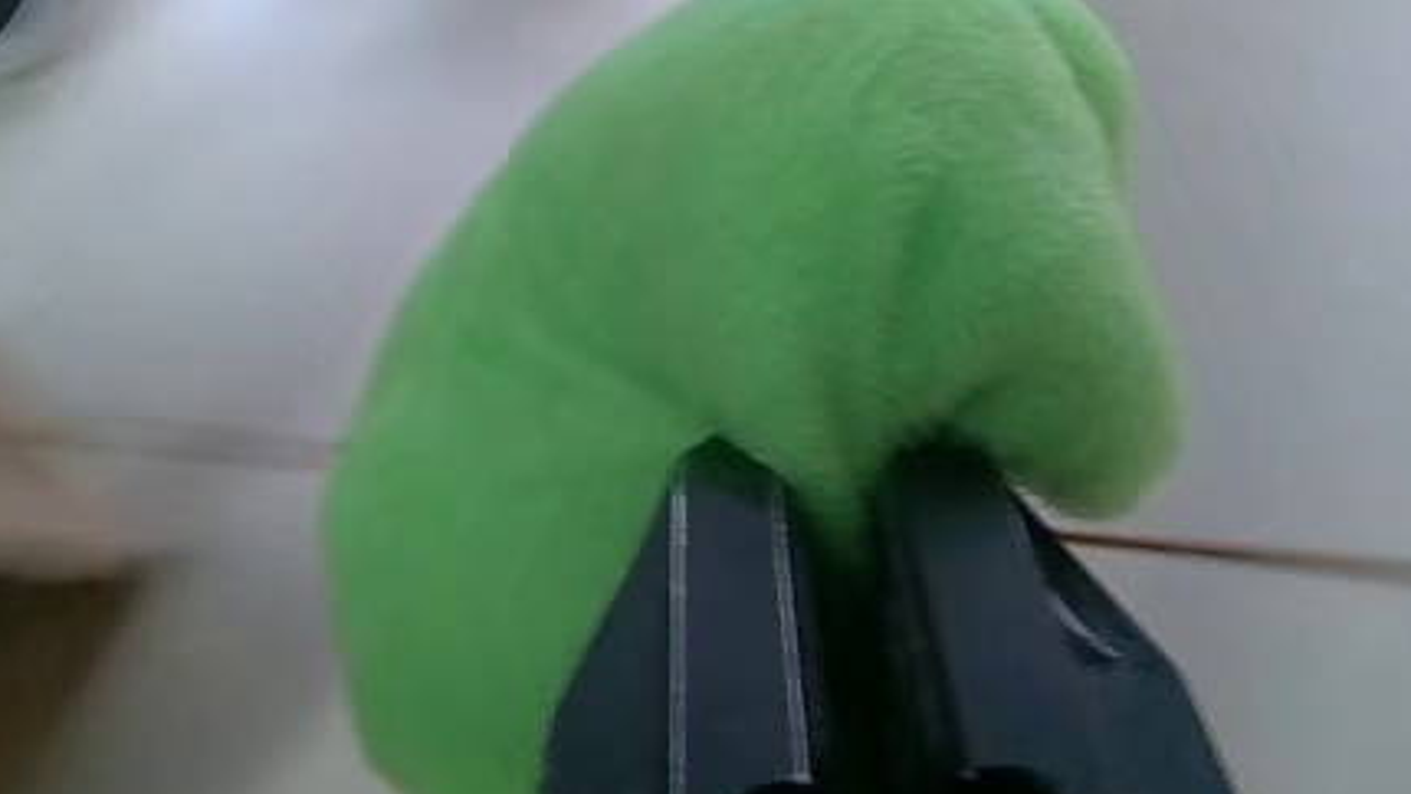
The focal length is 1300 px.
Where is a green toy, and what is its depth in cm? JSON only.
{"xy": [818, 231], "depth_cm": 8.5}
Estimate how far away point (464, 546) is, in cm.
10.6
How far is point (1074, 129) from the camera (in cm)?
9.0
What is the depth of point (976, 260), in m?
0.083
